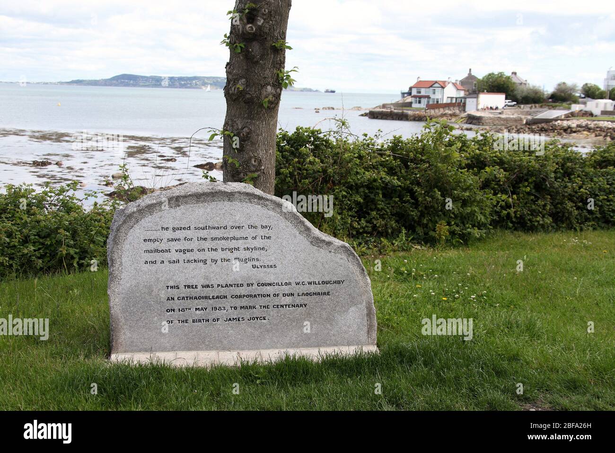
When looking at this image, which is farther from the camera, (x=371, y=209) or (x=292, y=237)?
(x=371, y=209)

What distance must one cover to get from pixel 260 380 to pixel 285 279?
0.94 m

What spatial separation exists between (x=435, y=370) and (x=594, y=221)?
724 centimetres

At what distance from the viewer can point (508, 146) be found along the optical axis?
10.2 m

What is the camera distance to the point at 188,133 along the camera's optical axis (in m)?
34.3

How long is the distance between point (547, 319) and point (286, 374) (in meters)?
3.05

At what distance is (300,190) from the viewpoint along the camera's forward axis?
841 cm

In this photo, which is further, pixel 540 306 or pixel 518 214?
pixel 518 214

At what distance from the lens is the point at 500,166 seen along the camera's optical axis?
9.83 metres

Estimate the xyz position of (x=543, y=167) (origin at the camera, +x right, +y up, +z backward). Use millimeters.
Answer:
(4367, 1080, -9695)

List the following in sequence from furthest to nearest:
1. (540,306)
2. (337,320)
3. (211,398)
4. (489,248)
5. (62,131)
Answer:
1. (62,131)
2. (489,248)
3. (540,306)
4. (337,320)
5. (211,398)

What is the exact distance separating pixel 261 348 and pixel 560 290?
4.01 m

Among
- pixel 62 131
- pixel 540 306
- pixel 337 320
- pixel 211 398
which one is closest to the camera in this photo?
pixel 211 398

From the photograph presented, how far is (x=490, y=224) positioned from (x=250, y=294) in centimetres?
610

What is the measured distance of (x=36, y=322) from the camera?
211 inches

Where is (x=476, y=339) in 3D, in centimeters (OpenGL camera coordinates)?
(163, -109, -506)

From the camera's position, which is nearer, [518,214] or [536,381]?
[536,381]

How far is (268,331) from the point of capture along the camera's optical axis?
4.87 metres

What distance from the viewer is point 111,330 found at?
4695 millimetres

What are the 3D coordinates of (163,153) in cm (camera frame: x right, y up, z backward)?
(-593, 302, -2167)

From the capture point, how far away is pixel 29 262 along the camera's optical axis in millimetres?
7281

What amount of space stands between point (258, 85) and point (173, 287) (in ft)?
9.04
